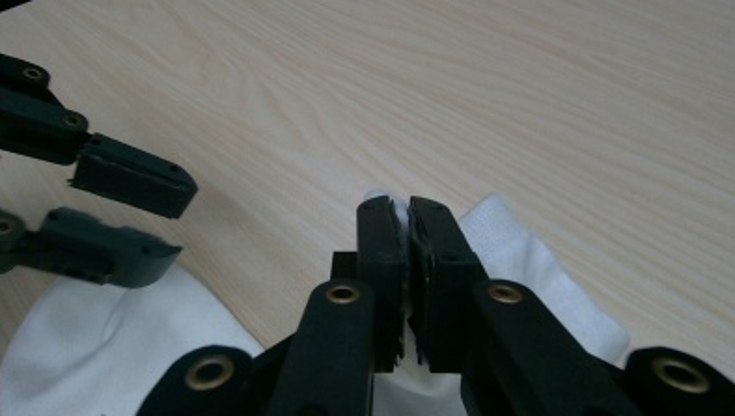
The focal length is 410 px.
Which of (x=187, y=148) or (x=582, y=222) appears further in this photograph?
(x=187, y=148)

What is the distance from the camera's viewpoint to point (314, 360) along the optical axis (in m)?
0.055

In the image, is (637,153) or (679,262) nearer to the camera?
(679,262)

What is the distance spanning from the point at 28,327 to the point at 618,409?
0.218 metres

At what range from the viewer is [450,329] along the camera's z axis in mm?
77

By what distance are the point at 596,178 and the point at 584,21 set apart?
0.508 ft

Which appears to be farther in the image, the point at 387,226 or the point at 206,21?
the point at 206,21

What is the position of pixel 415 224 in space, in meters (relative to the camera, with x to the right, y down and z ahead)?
(0.011, 0.004, 0.096)

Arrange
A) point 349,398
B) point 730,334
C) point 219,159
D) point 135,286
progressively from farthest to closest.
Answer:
point 219,159
point 730,334
point 135,286
point 349,398

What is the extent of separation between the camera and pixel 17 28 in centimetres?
30.5

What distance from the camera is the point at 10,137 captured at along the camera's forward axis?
0.130 meters

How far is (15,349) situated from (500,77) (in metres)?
0.293

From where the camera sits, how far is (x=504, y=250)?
0.614 feet

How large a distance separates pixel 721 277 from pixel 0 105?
0.941ft

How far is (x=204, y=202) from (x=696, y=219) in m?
0.249

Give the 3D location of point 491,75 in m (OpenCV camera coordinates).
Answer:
(0.081, -0.087, 0.266)

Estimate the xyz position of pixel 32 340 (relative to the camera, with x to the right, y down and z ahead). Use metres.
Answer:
(-0.142, 0.056, 0.170)

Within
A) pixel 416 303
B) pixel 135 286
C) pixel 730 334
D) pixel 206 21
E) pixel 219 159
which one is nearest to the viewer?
pixel 416 303

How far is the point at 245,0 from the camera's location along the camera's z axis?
1.061ft

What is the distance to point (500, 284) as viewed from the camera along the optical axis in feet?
0.241

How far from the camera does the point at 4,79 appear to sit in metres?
0.139

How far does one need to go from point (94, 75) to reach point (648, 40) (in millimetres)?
388

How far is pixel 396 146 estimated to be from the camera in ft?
0.759
